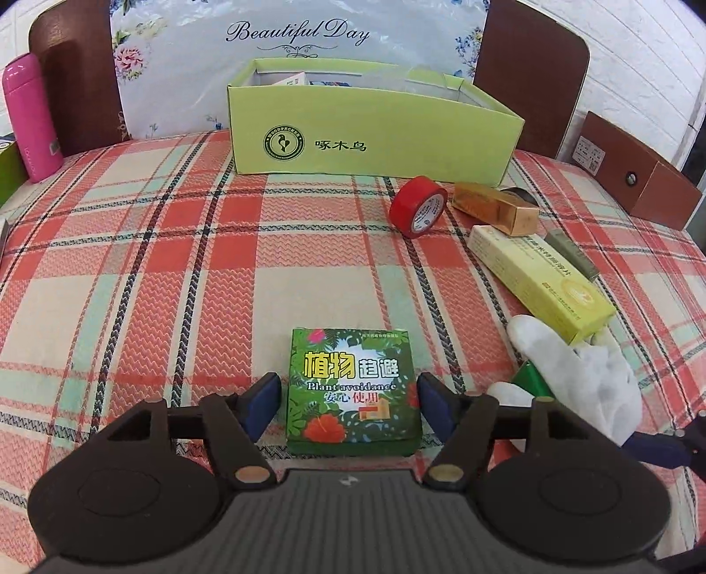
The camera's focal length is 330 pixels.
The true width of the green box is 54 millimeters.
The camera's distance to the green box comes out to 133 millimeters.
